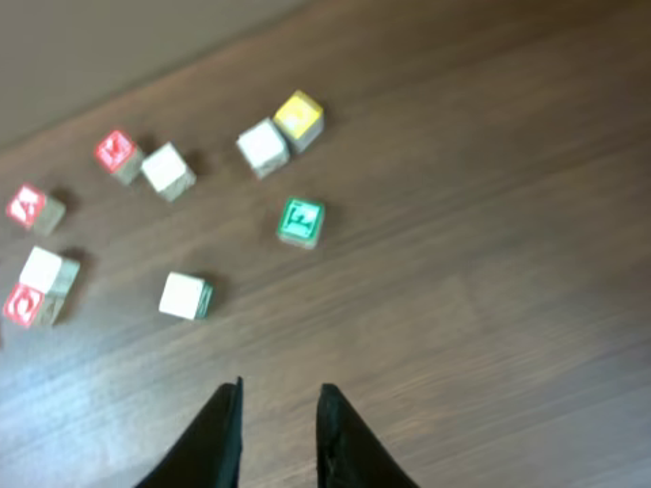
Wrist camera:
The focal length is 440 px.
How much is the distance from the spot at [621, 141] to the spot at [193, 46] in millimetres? 385 millimetres
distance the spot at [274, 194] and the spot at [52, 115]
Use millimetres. 233 millimetres
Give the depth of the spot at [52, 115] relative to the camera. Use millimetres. 397 millimetres
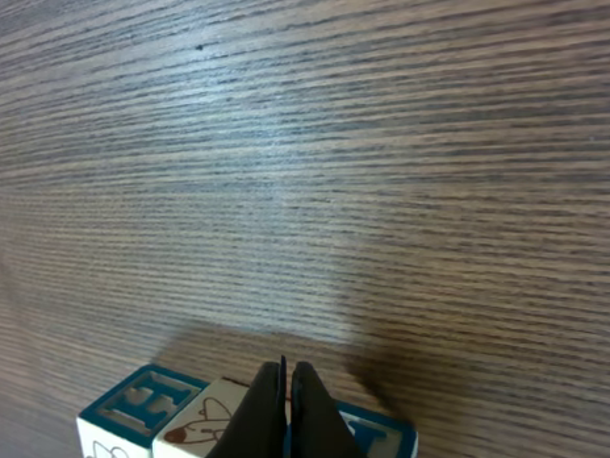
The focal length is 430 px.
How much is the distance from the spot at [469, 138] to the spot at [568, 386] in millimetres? 55 millimetres
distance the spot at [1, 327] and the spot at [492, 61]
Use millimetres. 214 millimetres
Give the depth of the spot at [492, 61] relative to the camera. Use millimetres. 80 millimetres
